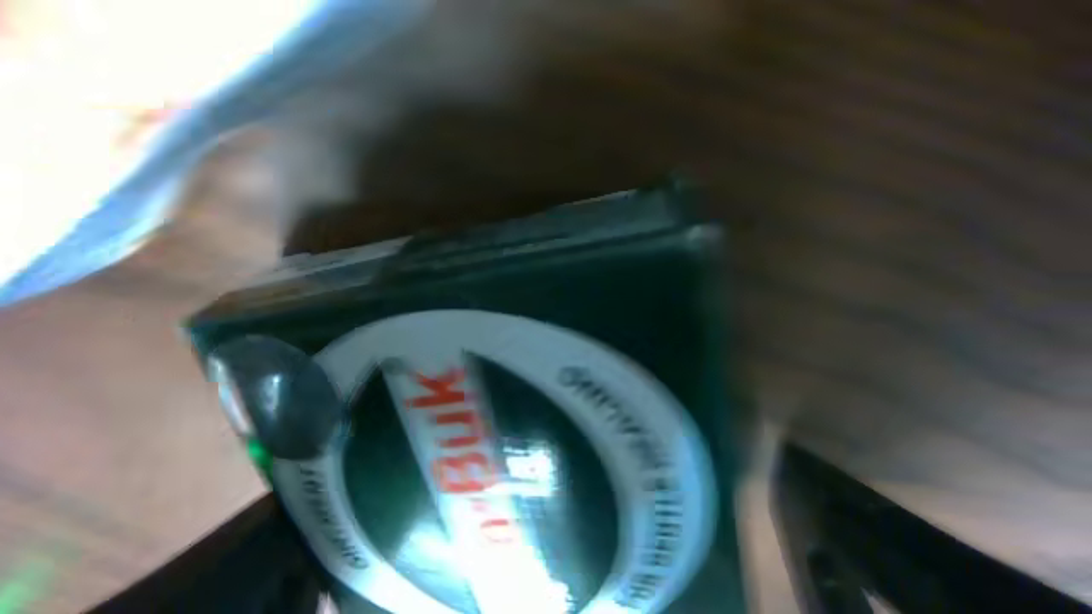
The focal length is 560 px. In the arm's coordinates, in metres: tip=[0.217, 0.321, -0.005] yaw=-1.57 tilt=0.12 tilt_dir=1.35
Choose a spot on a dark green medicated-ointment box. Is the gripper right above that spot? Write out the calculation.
Dark green medicated-ointment box: at (468, 374)
Spot straight below the gripper: (544, 482)
Error right in the picture ≈ -0.005 m
Error up in the picture ≈ 0.038 m
Picture right, in the arm's axes = (cos(yaw), sin(yaw)) = (cos(-1.57), sin(-1.57)) = (0.001, -1.000)
Picture up, in the arm's axes = (-sin(yaw), cos(yaw)) = (1.000, 0.001)
Move = error right * picture right + error up * picture up = -0.005 * (0.001, -1.000) + 0.038 * (1.000, 0.001) = (0.038, 0.005) m
Target = tip + move = (0.217, 0.321) + (0.038, 0.005) = (0.255, 0.326) m
Distance to move = sqrt(0.038^2 + 0.005^2) = 0.038 m
Lined up (within 0.02 m)? 0.038 >= 0.02, so no
